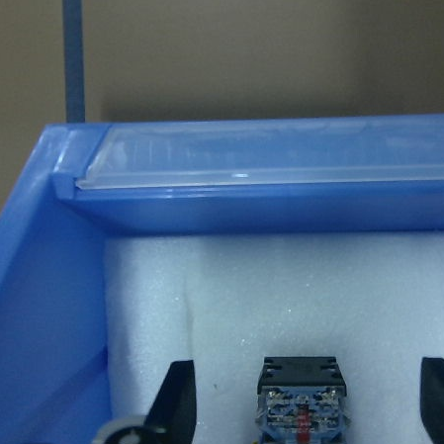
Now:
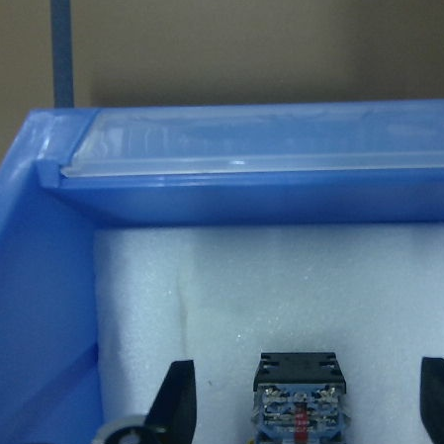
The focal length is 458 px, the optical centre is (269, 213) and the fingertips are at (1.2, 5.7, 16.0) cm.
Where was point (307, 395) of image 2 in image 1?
[309, 397]
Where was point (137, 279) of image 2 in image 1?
[146, 286]
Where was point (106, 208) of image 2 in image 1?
[116, 218]
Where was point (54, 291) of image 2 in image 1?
[68, 297]
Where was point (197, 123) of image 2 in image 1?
[203, 137]
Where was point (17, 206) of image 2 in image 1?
[35, 216]
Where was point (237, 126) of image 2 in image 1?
[242, 139]
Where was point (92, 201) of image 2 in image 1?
[103, 211]
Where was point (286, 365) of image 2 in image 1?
[288, 369]
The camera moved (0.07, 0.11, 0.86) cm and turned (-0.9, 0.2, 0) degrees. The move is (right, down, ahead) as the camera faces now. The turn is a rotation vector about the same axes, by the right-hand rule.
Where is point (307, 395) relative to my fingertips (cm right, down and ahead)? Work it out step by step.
Match in image 1: (309, 397)
Lens distortion: small
Without the rotation = (309, 397) rotated by (0.9, -0.2, 0) degrees = (307, 389)
Shift in y = 389 - 395 = -6 px, too small to triangulate
Depth ≈ 17.3 cm
Right of the camera = (x - centre x) · depth / focal length = (307 - 269) · 17.3 / 458 = 1.4 cm
Down from the camera = (y - centre y) · depth / focal length = (395 - 213) · 17.3 / 458 = 6.9 cm
From the fingertips = (right, down, depth) - fingertips = (1.4, 6.9, 17.3) - (1.2, 5.7, 16.0) = (0.2, 1.2, 1.3) cm
Between the fingers? maybe
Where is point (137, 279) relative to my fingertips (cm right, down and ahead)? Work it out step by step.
Match in image 1: (146, 286)
Lens distortion: small
Without the rotation = (146, 286) rotated by (0.9, -0.2, 0) degrees = (145, 279)
Shift in x = 145 - 137 = 8 px, too small to triangulate
Depth ≈ 20.3 cm
Right of the camera = (x - centre x) · depth / focal length = (137 - 269) · 20.3 / 458 = -5.9 cm
Down from the camera = (y - centre y) · depth / focal length = (279 - 213) · 20.3 / 458 = 2.9 cm
From the fingertips = (right, down, depth) - fingertips = (-5.9, 2.9, 20.3) - (1.2, 5.7, 16.0) = (-7.1, -2.8, 4.3) cm
Between the fingers? no
